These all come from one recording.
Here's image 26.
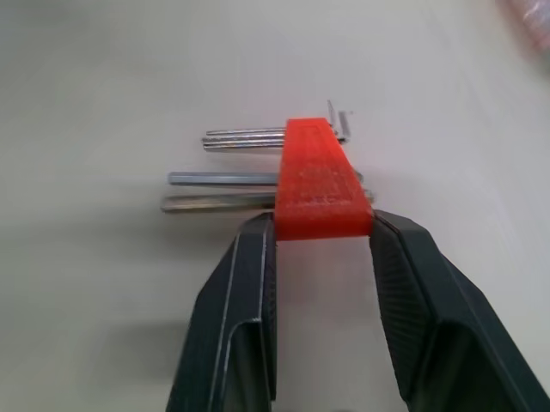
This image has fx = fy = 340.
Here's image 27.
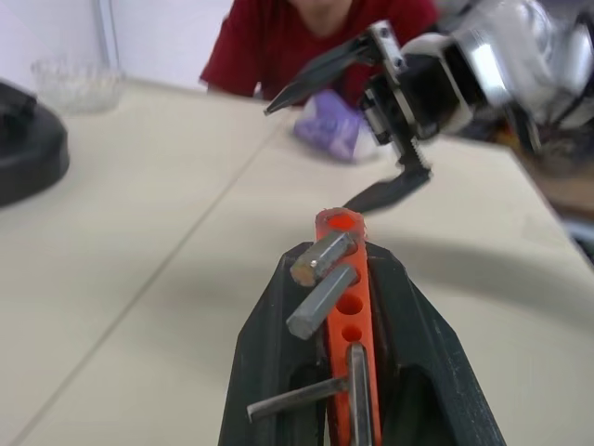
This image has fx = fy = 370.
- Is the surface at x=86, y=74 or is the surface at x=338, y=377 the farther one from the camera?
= surface at x=86, y=74
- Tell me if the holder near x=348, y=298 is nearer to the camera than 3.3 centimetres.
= No.
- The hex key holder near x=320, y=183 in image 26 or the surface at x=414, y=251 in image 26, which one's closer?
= surface at x=414, y=251 in image 26
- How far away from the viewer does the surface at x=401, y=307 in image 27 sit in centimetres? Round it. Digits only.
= 7
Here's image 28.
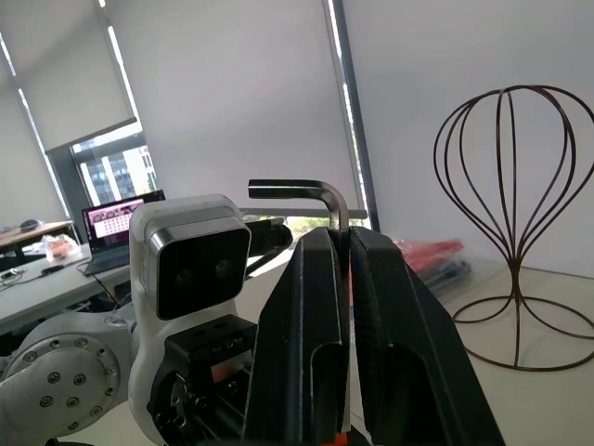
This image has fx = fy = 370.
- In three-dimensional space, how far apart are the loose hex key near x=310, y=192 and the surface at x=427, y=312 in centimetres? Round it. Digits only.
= 5
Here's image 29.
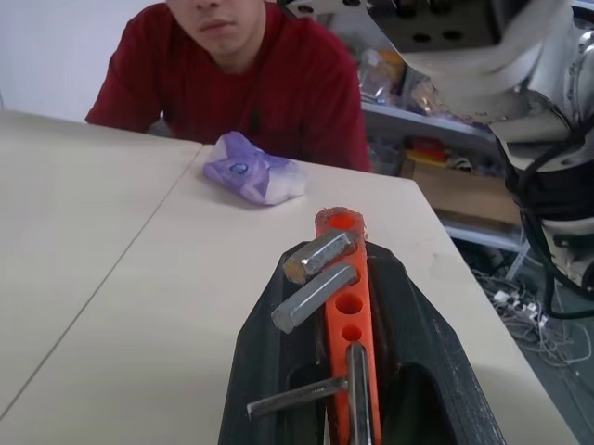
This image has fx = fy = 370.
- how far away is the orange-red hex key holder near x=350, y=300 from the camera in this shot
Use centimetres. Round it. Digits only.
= 7
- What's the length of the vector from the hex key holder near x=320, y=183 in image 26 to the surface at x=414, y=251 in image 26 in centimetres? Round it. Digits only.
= 4
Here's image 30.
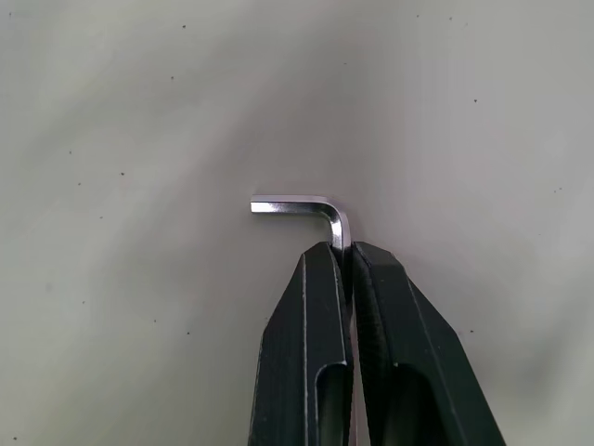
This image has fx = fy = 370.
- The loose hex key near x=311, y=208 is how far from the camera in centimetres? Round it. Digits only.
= 10
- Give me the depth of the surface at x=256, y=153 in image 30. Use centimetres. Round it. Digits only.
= 10
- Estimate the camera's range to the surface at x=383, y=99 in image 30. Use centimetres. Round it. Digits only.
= 10
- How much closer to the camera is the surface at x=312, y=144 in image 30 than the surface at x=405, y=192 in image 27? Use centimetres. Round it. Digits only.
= 12
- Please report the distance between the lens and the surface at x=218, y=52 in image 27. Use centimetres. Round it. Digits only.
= 75
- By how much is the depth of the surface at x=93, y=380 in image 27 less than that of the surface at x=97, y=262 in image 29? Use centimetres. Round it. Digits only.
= 13
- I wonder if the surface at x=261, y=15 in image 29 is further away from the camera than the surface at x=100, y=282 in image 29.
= Yes.
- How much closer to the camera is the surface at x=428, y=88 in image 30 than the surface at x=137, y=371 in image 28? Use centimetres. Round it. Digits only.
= 6
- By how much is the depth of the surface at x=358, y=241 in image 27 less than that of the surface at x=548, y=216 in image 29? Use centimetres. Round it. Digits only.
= 17
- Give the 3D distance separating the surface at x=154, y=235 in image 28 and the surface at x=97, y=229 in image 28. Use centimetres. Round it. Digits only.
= 136
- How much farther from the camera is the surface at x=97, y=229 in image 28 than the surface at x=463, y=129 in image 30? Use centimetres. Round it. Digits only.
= 123
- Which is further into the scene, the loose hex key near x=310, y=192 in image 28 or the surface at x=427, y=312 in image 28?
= loose hex key near x=310, y=192 in image 28
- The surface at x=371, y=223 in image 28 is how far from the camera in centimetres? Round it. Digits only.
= 103
